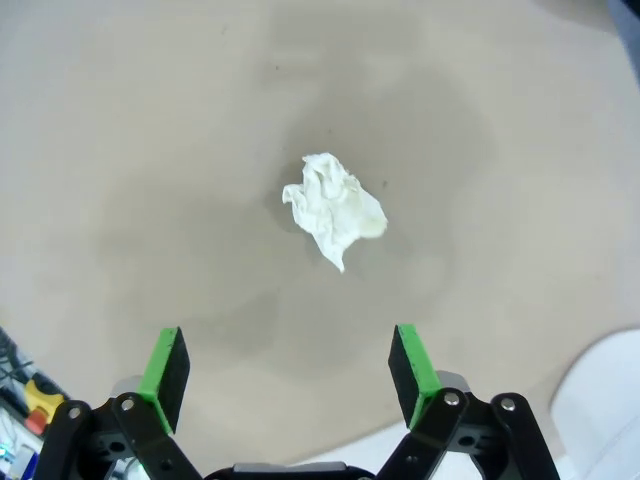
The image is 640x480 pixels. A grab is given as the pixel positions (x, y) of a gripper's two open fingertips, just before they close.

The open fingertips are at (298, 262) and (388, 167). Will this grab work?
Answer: Yes

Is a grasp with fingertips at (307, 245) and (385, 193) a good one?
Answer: Yes

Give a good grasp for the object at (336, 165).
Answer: [[294, 241], [374, 169]]

